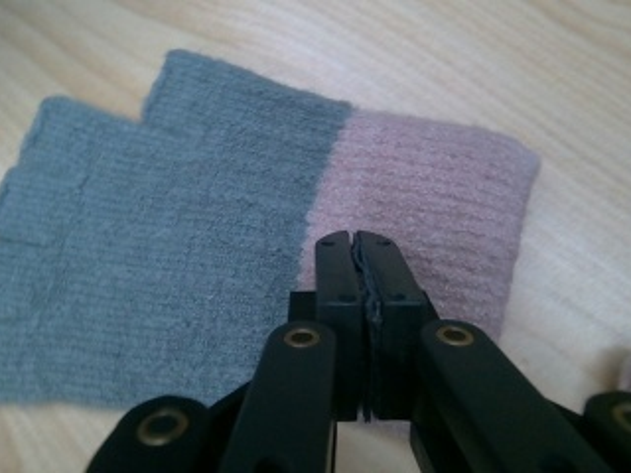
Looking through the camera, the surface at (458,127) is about 13 centimetres away.
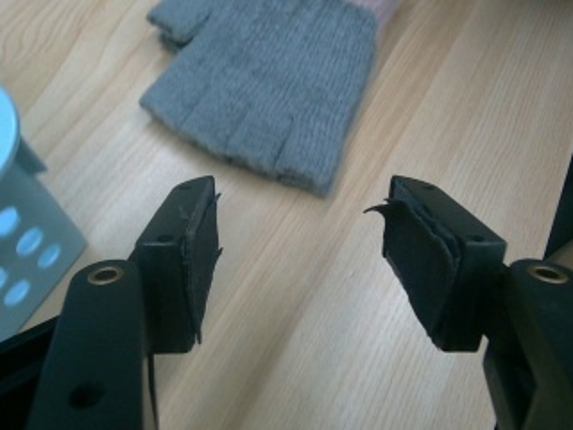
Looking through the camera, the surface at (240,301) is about 16 centimetres away.
